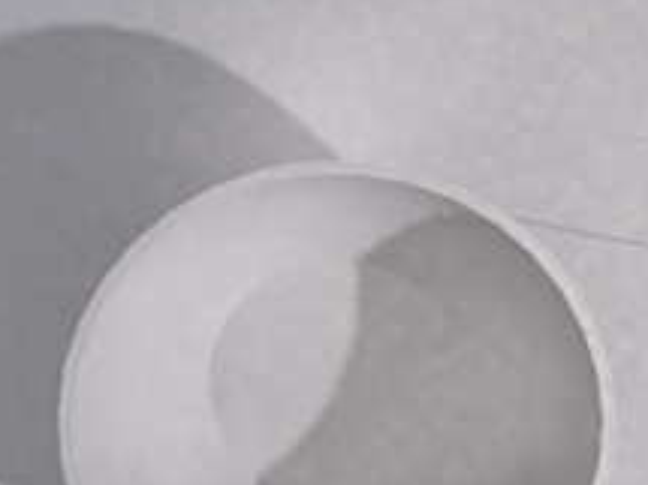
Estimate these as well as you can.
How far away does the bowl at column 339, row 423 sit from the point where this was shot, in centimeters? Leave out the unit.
23.5
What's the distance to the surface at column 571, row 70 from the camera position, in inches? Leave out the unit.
8.7
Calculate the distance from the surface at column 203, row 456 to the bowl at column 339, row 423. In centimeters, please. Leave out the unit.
3.6
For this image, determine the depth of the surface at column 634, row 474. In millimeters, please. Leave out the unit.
242
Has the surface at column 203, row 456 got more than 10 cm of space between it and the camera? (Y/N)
Y.
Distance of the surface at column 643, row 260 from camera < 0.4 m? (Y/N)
Y.
